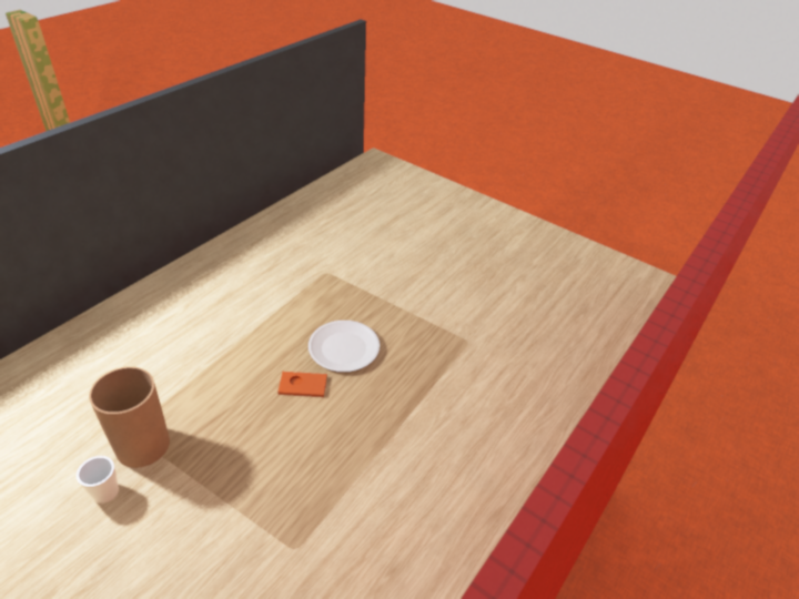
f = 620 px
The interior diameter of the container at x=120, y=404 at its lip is 9 cm.
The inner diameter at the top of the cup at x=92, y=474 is 5 cm.
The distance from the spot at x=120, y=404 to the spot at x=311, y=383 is 32 cm.
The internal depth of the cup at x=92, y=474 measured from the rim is 5 cm.
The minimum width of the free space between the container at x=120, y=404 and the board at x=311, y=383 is 19 cm.
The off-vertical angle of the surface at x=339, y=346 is 90°.
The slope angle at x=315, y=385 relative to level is 0°.
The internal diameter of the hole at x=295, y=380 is 2 cm.
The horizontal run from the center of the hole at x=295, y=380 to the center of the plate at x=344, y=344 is 12 cm.
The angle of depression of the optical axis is 42°.
